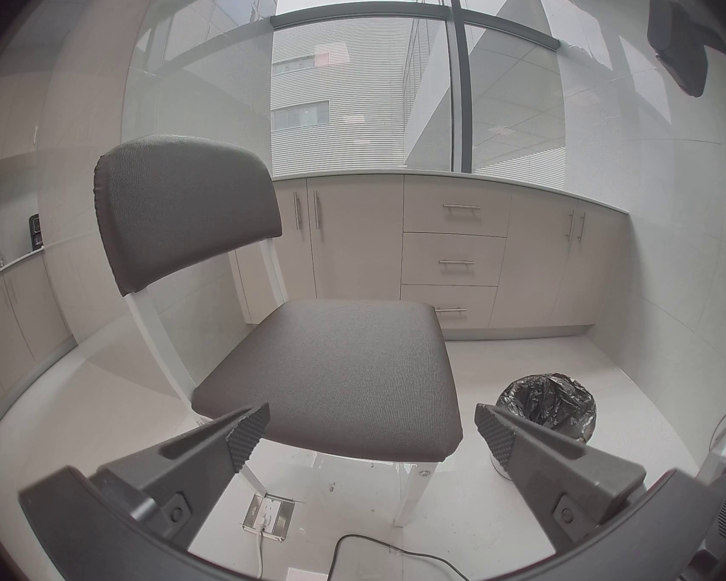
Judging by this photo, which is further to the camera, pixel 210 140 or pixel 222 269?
pixel 222 269

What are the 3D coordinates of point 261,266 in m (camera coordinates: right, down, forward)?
(-0.454, -0.107, 0.940)

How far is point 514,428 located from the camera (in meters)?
0.06

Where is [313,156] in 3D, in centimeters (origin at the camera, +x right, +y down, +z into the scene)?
(-30.7, -82.2, 122.8)

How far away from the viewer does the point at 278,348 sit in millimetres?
363

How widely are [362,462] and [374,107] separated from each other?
1691 millimetres

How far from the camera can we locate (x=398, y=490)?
46.4cm

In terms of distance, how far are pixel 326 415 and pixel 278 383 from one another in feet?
0.30

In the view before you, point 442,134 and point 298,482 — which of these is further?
point 442,134

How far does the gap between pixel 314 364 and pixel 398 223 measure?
0.67 meters

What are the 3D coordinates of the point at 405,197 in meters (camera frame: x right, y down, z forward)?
(0.160, -0.354, 0.800)

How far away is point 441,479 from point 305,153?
5.477 ft

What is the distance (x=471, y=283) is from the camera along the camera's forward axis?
91.3cm

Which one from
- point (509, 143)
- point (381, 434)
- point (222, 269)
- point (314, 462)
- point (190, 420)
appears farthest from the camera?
point (509, 143)

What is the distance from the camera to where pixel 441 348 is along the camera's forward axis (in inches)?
14.09

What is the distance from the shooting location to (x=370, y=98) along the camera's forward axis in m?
1.07

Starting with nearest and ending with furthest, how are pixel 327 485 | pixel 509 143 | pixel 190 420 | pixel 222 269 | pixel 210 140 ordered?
pixel 210 140 → pixel 327 485 → pixel 190 420 → pixel 222 269 → pixel 509 143

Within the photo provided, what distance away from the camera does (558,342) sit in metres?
1.00

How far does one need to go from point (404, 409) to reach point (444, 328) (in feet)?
2.81

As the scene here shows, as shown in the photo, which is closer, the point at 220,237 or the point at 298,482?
the point at 220,237

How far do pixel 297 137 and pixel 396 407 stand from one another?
59.48 inches

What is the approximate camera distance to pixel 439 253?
2.863 feet

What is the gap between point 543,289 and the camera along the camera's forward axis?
0.89 m
